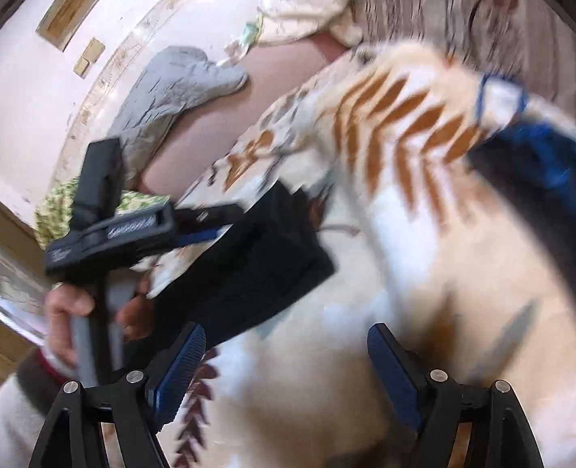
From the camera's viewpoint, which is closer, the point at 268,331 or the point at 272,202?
the point at 268,331

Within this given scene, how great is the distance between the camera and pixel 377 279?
5.32 inches

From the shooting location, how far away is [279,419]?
0.384 ft

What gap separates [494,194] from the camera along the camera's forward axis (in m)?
0.108

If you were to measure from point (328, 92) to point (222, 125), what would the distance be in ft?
1.558

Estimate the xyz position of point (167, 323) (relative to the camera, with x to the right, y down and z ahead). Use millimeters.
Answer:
(-139, 100, 251)

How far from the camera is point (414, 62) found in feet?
0.480

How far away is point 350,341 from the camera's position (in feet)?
0.407

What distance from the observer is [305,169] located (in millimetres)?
272

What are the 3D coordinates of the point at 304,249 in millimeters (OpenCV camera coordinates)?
(11, 10, 163)

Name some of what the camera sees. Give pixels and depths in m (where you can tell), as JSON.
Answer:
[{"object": "grey pillow", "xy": [165, 92], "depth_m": 0.499}, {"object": "pants", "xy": [254, 270], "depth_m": 0.199}, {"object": "green printed cloth", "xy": [60, 206]}, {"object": "blue cord", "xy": [560, 178]}, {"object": "cream cloth", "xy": [298, 7]}]

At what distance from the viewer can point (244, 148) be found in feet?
1.546

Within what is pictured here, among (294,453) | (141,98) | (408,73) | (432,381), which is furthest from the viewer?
(141,98)

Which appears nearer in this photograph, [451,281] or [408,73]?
[451,281]

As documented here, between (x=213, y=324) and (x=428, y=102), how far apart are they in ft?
0.816

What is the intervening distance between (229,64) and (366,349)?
68.0cm

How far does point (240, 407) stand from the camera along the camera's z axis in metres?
0.137

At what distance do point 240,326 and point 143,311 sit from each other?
0.082m
